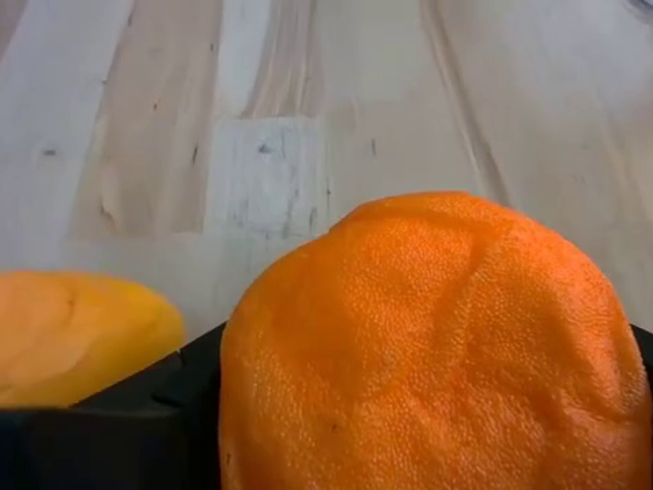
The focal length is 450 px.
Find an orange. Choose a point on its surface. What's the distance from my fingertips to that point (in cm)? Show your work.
Where the fingertips would meet: at (423, 317), depth ≈ 10.9 cm
Orange: at (433, 368), depth ≈ 6.2 cm
Forward = object depth - fingertip depth = 6.2 - 10.9 = -4.7 cm
Right of the fingertips ≈ -0.3 cm
Down from the fingertips ≈ -0.1 cm
Total distance = √(forward² + right² + down²) = √((-4.7)² + (-0.3)² + (-0.1)²) = 4.7 cm
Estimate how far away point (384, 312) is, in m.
0.064
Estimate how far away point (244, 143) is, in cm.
16.3
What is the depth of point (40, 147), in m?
0.158
